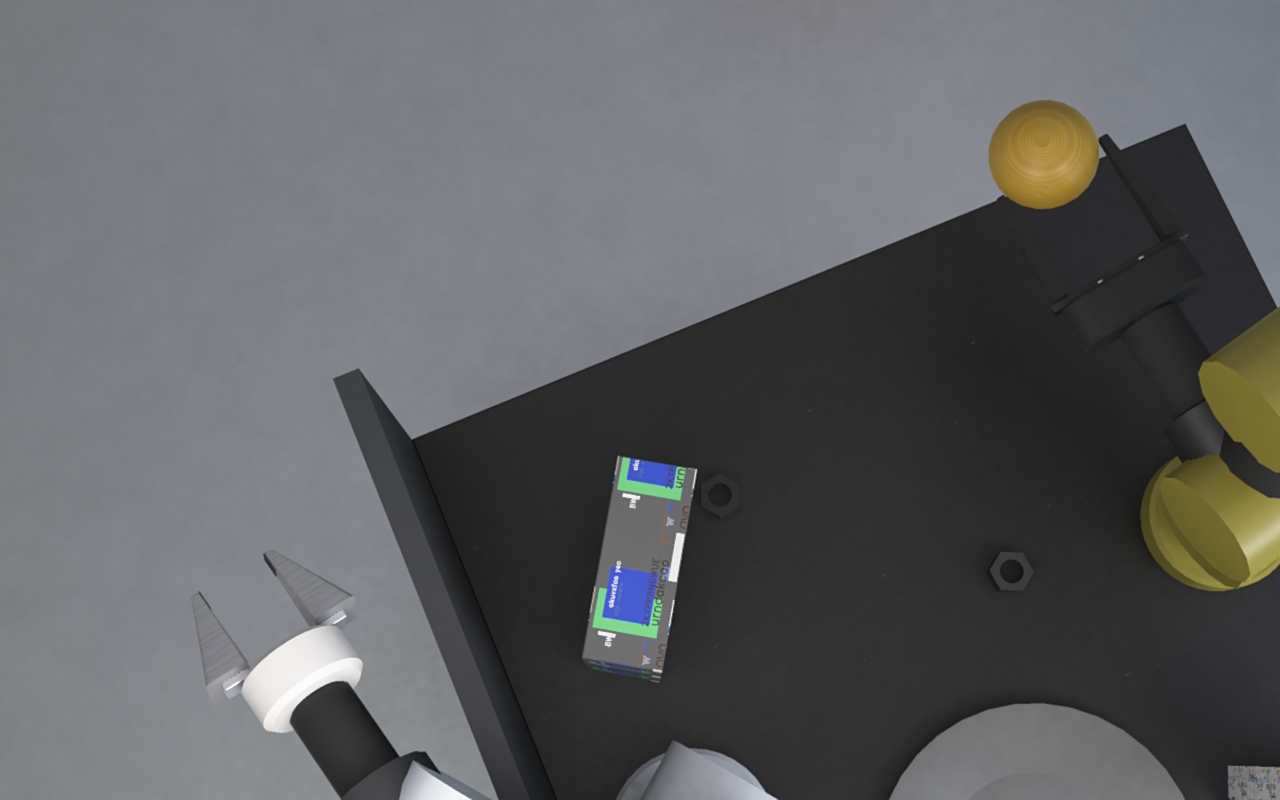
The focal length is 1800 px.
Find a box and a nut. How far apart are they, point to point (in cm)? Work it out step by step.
Box: at (638, 569), depth ≈ 130.6 cm
Nut: at (1021, 566), depth ≈ 151.1 cm
Offset in the image plane ≈ 32.3 cm
Depth offset = 151.1 - 130.6 = 20.5 cm
Straight-line distance = √(offset in the image plane² + depth offset²) = √(32.3² + 20.5²) = 38.3 cm
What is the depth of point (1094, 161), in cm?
134.3
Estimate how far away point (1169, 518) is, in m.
1.460
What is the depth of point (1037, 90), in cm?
253.1
